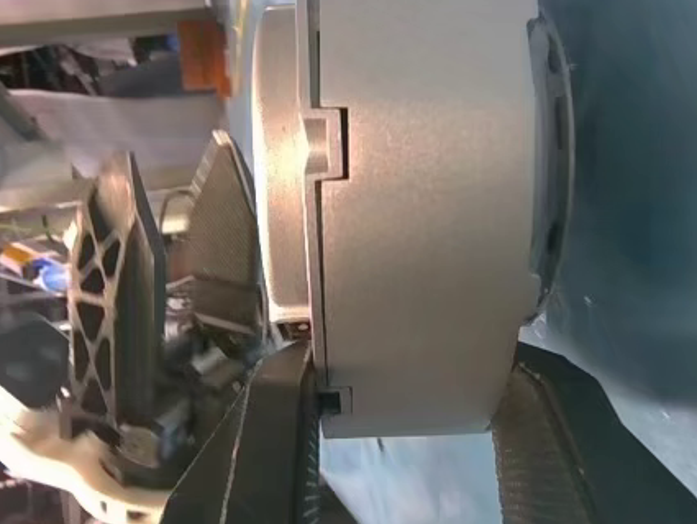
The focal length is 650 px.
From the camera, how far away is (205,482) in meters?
0.069

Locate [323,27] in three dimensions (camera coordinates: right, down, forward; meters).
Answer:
(-0.003, -0.027, 0.076)

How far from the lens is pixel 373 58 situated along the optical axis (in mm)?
75

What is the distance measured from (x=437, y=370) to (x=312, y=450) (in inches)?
0.78

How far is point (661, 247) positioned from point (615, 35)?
34 mm

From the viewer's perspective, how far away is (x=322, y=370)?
0.271 feet

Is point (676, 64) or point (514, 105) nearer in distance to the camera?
point (514, 105)

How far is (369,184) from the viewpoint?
0.243 ft

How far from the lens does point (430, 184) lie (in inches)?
2.89

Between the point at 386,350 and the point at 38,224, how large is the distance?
914 millimetres

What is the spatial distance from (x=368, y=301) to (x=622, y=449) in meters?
0.032

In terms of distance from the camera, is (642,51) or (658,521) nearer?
(658,521)

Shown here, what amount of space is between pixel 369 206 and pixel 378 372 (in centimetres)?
2.2

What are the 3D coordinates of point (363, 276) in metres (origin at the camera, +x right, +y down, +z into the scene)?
(0.002, 0.002, 0.076)

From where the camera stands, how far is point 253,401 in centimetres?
7.5

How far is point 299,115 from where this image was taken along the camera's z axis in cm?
8.2

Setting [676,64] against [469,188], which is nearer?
[469,188]

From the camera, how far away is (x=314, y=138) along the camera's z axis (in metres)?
0.074

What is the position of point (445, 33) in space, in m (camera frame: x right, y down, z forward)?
(0.011, -0.026, 0.075)

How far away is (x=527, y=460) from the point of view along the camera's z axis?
7.6cm

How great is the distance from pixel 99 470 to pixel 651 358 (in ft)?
0.514
